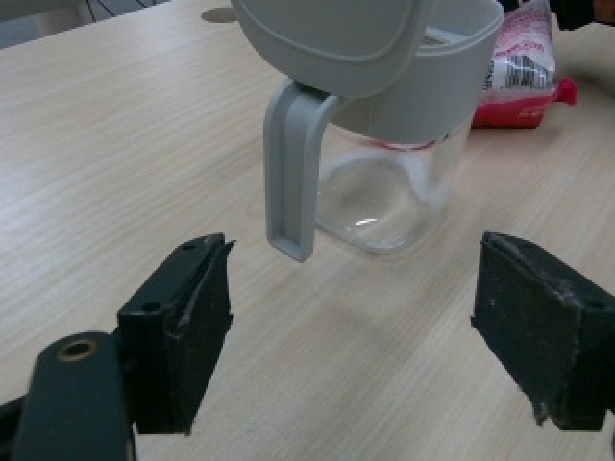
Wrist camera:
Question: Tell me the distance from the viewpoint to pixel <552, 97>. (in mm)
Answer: 258 millimeters.

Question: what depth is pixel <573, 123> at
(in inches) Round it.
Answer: I'd estimate 12 inches.

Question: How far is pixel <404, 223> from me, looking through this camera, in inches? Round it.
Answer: 9 inches from the camera.

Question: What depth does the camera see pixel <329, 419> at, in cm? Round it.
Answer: The camera is 15 centimeters from pixel <329, 419>.

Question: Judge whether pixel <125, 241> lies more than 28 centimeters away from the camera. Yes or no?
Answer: No

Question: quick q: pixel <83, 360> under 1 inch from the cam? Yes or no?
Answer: No

